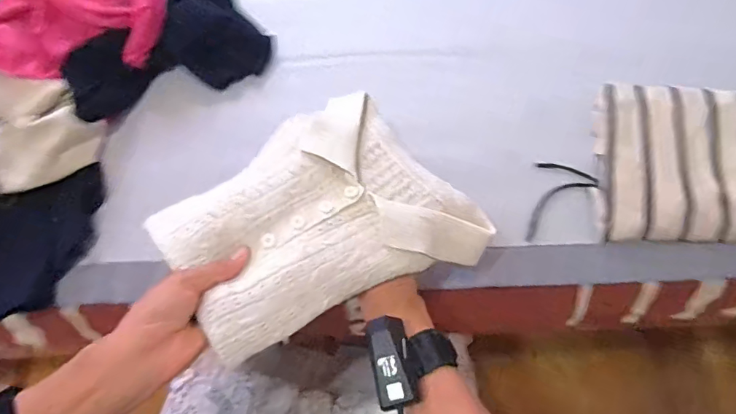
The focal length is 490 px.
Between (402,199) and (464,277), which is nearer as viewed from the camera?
(402,199)

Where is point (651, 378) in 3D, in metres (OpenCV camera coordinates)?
(0.597, 0.361, 1.032)

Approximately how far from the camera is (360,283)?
441mm

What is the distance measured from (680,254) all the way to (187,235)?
1.802ft

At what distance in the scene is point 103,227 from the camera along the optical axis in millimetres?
608

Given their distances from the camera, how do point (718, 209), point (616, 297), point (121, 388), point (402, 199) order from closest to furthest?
point (121, 388) < point (402, 199) < point (718, 209) < point (616, 297)

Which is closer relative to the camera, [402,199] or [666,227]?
[402,199]

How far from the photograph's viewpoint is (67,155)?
1.999 ft

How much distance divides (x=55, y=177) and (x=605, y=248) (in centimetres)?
67.0

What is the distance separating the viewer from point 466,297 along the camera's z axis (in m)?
0.607

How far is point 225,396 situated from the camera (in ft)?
1.824

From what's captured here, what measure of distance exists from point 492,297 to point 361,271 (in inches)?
9.29

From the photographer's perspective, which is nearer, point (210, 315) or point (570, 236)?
point (210, 315)

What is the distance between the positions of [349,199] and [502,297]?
0.841 feet

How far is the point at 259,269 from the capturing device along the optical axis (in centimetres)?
42.6

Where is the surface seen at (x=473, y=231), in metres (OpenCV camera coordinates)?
(0.105, 0.024, 0.488)

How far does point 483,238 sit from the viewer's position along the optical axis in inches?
19.39

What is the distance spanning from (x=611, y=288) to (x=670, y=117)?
8.92 inches

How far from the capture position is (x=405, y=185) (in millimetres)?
499

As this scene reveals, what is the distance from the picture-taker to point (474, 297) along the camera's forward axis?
606 mm

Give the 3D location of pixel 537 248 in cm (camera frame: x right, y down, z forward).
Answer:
(20.3, 4.9, 58.7)

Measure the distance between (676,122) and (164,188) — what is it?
0.657 meters

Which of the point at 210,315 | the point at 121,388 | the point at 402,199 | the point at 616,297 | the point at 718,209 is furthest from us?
the point at 616,297
